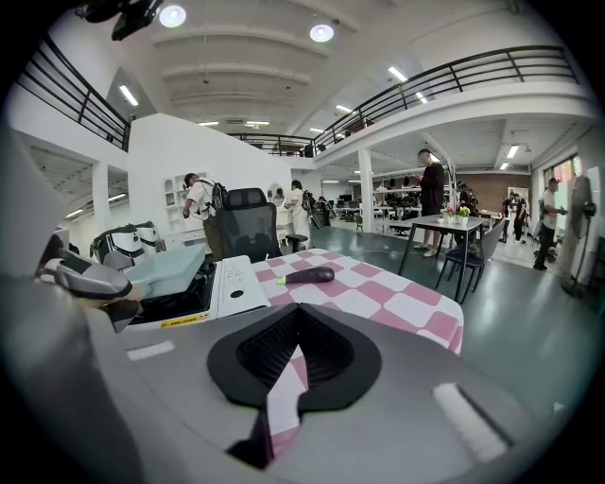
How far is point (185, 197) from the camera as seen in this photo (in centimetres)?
254.6

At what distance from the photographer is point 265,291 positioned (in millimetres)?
362

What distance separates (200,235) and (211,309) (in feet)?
8.874

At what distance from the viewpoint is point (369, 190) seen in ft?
11.688

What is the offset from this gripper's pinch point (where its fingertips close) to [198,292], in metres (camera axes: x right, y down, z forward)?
(-0.187, 0.053, 0.120)

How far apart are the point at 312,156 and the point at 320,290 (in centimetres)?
636.6

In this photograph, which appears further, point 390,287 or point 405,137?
point 405,137

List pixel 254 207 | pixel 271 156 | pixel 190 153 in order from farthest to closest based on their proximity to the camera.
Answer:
pixel 271 156
pixel 190 153
pixel 254 207

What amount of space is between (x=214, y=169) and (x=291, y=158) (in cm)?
317.6

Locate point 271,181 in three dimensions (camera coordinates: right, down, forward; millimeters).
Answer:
(-748, -1402, 3468)

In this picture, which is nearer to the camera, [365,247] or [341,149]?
[365,247]

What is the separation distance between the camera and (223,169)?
2828 mm

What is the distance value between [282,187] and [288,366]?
3.797 m

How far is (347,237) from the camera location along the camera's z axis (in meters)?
3.895

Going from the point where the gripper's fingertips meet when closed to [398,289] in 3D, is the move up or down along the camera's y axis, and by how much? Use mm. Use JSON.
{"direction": "down", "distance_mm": 76}

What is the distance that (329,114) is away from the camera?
572.0 centimetres

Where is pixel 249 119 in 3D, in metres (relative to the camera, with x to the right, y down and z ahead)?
(-2.815, -6.359, 6.186)

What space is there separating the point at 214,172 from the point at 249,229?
2547 millimetres

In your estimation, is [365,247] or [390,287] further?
[365,247]

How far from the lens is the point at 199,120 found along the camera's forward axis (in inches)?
202.62

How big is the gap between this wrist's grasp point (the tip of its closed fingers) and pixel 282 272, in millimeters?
375

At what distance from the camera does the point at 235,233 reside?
1.129 m

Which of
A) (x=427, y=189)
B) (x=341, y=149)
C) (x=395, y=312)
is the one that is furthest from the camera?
(x=341, y=149)

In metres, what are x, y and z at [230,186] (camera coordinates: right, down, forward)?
(-1.615, -1.145, 2.961)

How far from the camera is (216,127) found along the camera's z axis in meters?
5.806

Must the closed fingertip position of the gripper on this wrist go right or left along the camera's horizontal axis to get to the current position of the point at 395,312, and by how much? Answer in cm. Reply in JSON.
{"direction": "right", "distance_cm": 19.6}

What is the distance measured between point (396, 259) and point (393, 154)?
406.9 cm
